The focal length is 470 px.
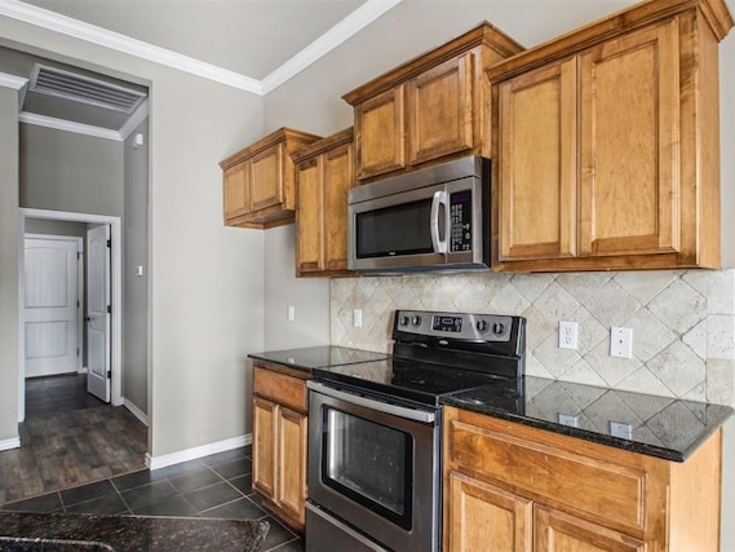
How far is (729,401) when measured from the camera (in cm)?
159

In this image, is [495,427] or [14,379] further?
[14,379]

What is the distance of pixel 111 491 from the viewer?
3.04 metres

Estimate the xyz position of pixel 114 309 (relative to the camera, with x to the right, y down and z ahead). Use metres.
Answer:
(-2.87, 0.38, 5.21)

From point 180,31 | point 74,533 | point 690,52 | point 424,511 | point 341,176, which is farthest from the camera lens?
point 180,31

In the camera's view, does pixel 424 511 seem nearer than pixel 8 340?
Yes

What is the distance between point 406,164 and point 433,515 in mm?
1476

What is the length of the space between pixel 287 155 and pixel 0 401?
3239mm

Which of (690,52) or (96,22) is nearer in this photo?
(690,52)

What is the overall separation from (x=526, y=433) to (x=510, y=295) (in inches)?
32.6

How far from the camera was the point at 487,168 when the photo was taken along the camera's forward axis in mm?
1921

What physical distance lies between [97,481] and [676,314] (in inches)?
141

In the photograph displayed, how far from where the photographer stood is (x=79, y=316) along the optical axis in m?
6.97

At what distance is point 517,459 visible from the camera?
4.94 feet

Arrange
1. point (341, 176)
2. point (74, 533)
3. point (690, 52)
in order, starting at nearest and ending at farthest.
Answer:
1. point (74, 533)
2. point (690, 52)
3. point (341, 176)

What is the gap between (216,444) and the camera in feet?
12.3

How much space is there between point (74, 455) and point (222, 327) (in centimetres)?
153

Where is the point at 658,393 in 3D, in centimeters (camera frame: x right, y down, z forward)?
(106, 43, 173)

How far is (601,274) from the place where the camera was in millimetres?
1876

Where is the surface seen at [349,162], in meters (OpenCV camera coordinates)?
(-0.10, -0.64, 2.63)

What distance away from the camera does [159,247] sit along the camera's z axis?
3458mm

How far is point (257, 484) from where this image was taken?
2786 mm

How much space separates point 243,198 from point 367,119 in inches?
60.1
